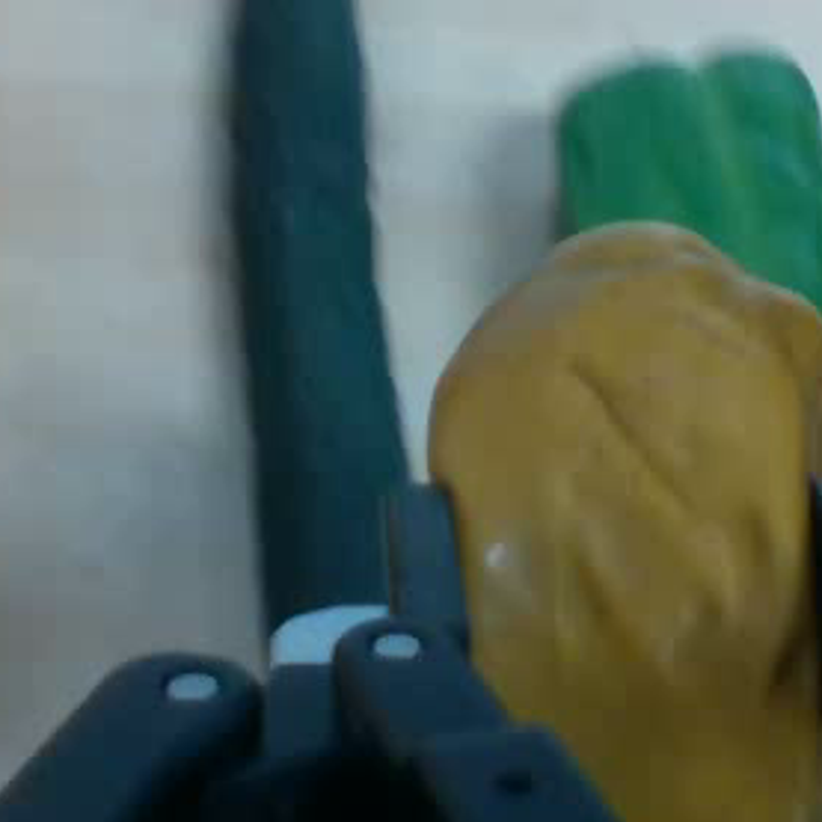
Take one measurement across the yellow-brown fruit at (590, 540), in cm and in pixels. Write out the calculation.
Physical span ≈ 3.7 cm
Endpoints: (458, 540), (808, 540)
Span in pixels = 808 - 458 = 350 px
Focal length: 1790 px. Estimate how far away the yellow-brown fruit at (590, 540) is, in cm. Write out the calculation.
Depth = focal length × physical span / span in pixels = 1790 × 3.7 / 350 = 18.9 cm
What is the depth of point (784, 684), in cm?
18.5
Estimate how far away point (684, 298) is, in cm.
20.1
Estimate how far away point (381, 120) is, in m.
0.46
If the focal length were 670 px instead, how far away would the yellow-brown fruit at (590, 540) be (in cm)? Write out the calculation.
Depth = focal length × physical span / span in pixels = 670 × 3.7 / 350 = 7.1 cm
